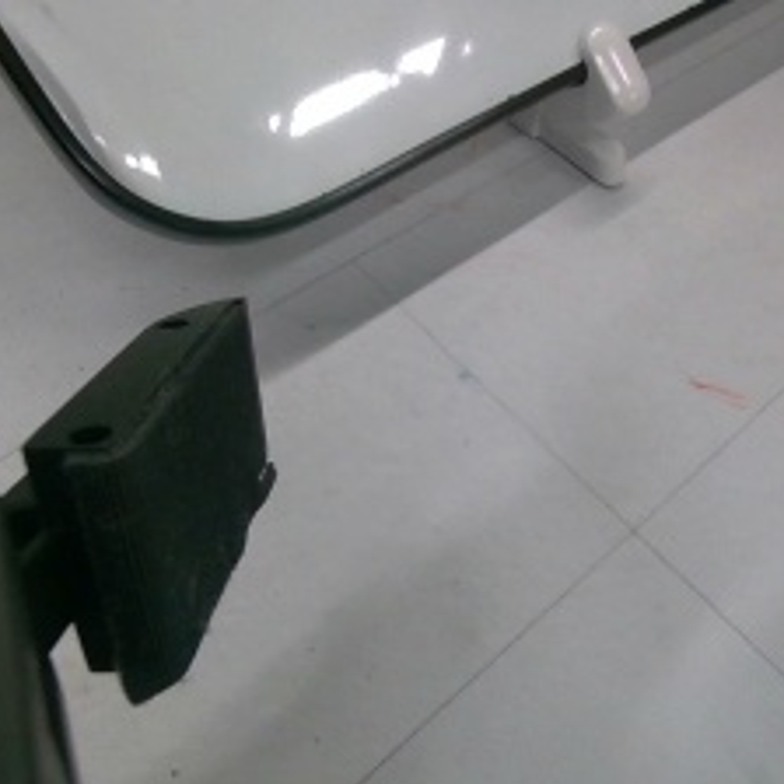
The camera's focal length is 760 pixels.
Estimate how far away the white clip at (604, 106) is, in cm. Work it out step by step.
Physical size ≈ 3.2 cm
Edges: (564, 156), (640, 64)
Apparent size = √((640 - 564)² + (156 - 64)²) = 119 px
Distance = focal length · physical size / apparent size = 760 · 3.2 / 119 = 20.4 cm
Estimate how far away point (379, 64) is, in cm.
15.5
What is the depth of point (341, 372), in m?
0.167
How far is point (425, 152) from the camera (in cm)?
16.1
